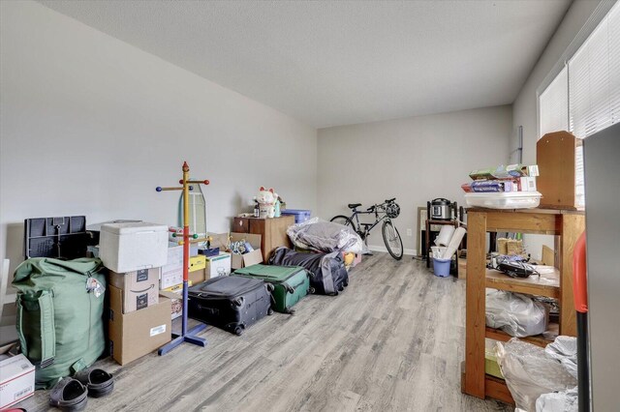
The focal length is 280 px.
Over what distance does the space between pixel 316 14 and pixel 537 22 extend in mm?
1776

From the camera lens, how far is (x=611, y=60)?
1576 mm

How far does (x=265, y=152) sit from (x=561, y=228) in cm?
372

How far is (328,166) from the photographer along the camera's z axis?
5750mm

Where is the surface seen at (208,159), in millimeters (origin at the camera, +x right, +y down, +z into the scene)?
(-1246, -578, 3395)

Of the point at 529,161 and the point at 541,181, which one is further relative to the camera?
the point at 529,161

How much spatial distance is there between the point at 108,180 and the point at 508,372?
308 cm

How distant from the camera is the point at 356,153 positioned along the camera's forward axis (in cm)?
545

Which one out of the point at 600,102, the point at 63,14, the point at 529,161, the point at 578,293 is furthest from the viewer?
the point at 529,161

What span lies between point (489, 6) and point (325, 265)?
8.69 feet

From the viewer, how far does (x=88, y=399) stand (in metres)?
1.47

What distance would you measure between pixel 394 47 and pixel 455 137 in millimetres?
2637

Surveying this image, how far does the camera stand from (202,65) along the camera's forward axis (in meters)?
2.97

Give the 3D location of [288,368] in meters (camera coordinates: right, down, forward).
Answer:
(-0.14, 1.03, 1.74)

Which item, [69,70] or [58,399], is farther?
[69,70]

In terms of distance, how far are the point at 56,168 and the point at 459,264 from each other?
4.31 metres

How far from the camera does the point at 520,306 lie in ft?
4.83

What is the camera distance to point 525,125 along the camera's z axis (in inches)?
133

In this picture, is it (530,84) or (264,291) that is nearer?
(264,291)

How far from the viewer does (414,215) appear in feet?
16.2

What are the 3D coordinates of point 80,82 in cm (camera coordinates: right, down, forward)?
(-188, -101, 226)

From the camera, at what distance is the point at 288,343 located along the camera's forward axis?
203 centimetres

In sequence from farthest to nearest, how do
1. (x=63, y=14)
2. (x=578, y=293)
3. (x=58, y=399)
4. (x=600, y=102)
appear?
1. (x=63, y=14)
2. (x=600, y=102)
3. (x=58, y=399)
4. (x=578, y=293)
